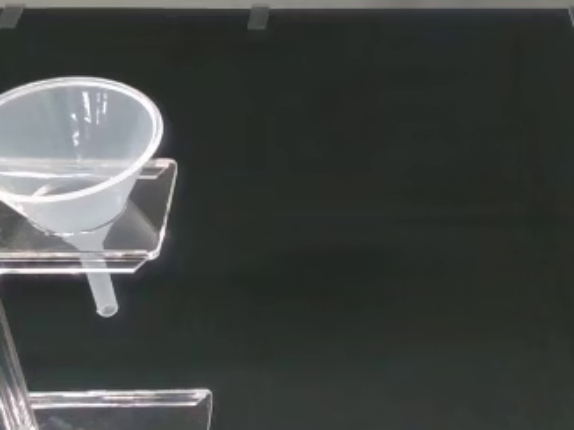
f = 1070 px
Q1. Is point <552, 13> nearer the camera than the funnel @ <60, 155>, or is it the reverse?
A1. The funnel @ <60, 155>.

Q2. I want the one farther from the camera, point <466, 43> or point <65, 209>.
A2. Point <466, 43>.

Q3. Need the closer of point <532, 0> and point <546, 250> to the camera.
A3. Point <546, 250>.

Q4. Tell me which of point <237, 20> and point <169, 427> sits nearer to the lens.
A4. Point <169, 427>.

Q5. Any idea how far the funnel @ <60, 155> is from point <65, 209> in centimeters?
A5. About 7.2 cm.

